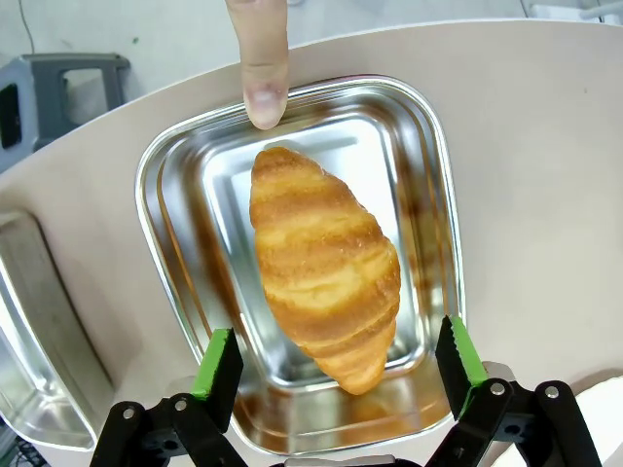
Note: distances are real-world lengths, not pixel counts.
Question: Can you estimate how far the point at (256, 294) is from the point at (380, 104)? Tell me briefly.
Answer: Around 4.9 inches, point to point.

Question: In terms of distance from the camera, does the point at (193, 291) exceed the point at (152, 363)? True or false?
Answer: false

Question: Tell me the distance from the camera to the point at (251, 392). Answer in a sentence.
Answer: It's roughly 8.0 inches from the lens.

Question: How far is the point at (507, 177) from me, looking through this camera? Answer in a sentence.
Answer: The depth is 7.2 inches.

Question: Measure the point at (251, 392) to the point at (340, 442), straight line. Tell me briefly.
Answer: 2.5 inches

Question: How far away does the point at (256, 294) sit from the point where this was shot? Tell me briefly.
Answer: 8.1 inches from the camera.

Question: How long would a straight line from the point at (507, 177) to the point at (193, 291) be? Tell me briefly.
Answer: Close to 7.2 inches.

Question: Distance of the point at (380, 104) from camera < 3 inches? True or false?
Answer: false

